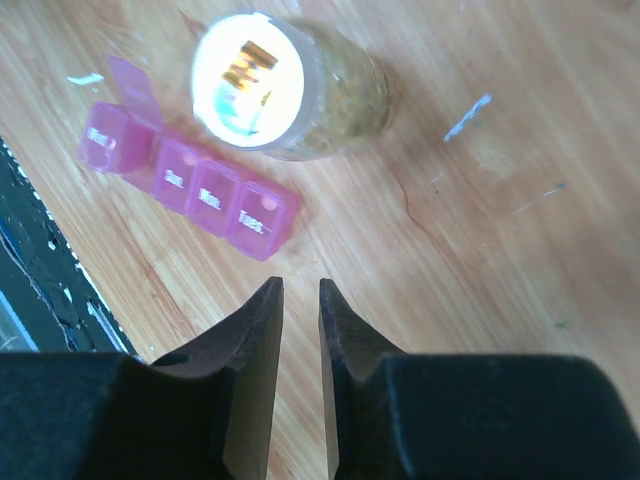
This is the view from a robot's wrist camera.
* **point <349, 99> vs point <615, 43> nearer:** Point <349, 99>
* **distance point <153, 18> to point <349, 99>:** 17 cm
* **depth of point <417, 156>:** 19 cm
* **range point <615, 43> to point <301, 77>:** 13 cm
* **point <614, 64> z distance from camera:** 15 cm
